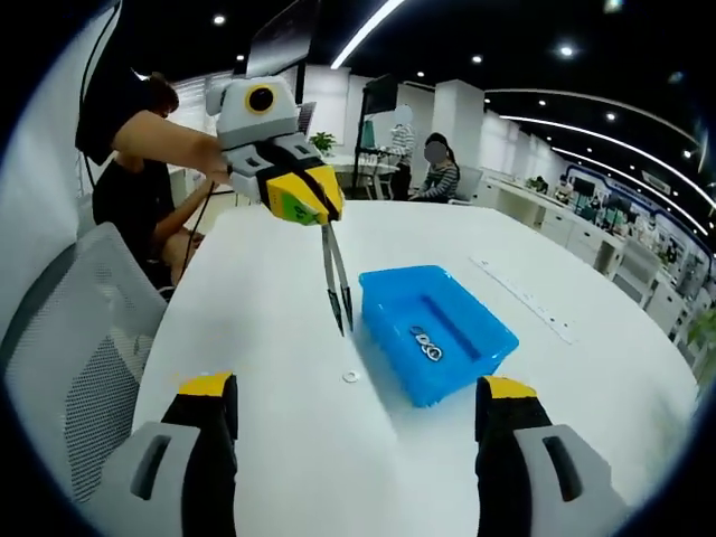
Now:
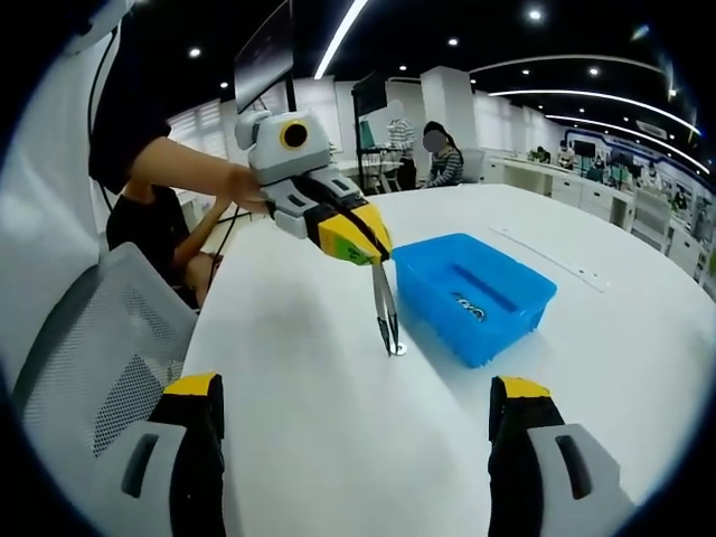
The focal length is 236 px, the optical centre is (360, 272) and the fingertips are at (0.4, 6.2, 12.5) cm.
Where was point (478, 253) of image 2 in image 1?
[448, 289]
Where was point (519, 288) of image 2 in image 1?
[481, 334]
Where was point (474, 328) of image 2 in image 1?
[427, 368]
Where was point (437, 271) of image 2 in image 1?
[404, 301]
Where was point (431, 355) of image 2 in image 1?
[380, 387]
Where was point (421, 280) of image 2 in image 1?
[383, 311]
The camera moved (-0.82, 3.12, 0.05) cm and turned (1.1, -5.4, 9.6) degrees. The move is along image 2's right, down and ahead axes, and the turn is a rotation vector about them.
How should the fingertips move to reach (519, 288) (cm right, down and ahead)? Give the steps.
In image 1: (481, 334)
Lens distortion: too large to triangulate
Depth by eye ≈ 22.5 cm
Right of the camera ≈ 18.1 cm
Down from the camera ≈ 1.8 cm
From the fingertips = (right, down, depth) − fingertips = (18.1, 1.8, 22.5) − (0.4, 6.2, 12.5) = (17.7, -4.4, 10.0) cm
Between the fingers? no
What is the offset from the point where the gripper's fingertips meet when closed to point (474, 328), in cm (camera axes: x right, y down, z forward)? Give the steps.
In image 1: (427, 368)
Lens distortion: too large to triangulate
Depth by eye ≈ 16.4 cm
Right of the camera ≈ 8.8 cm
Down from the camera ≈ 4.3 cm
From the fingertips = (right, down, depth) − fingertips = (8.8, 4.3, 16.4) − (0.4, 6.2, 12.5) = (8.4, -1.9, 3.9) cm
Between the fingers? no
